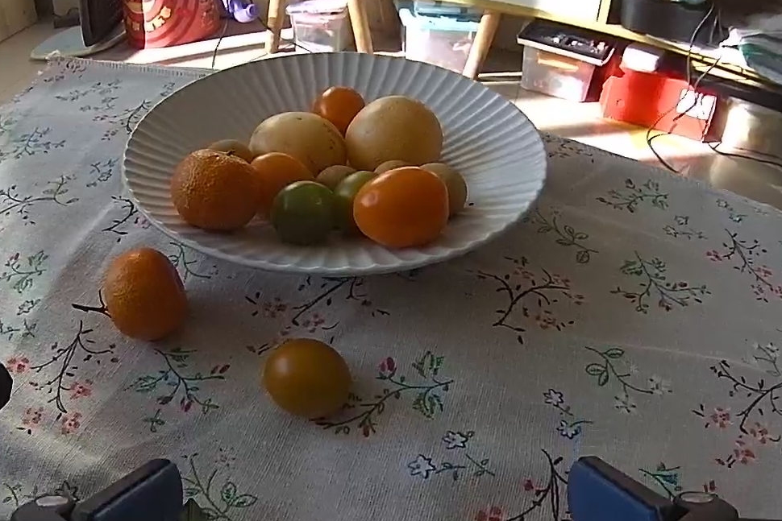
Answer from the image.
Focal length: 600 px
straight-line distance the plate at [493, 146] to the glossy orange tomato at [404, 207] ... 104 mm.
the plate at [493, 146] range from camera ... 301 mm.
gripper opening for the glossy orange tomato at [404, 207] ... 37 mm.
